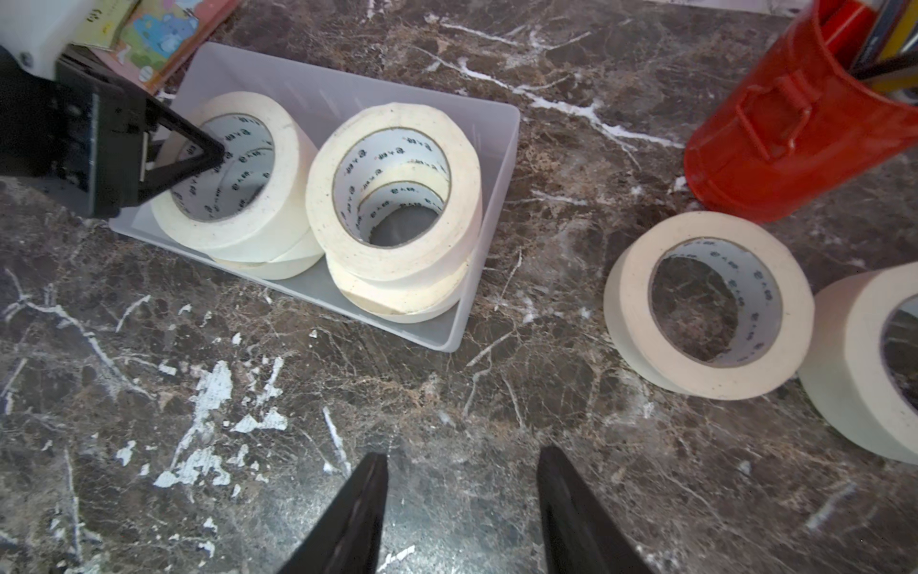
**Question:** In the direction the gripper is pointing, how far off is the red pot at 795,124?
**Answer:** 5.2 inches

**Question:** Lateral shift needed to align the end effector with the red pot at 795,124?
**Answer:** right by 7.3 inches

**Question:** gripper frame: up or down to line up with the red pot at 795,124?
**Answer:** up

